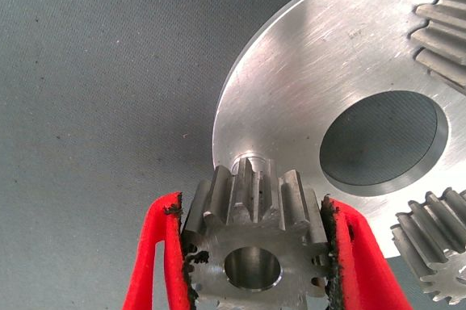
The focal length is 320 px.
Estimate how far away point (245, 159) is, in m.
0.10
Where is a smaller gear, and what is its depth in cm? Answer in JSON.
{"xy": [253, 256], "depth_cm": 8.6}
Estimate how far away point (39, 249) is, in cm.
16.9
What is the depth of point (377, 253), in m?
0.07
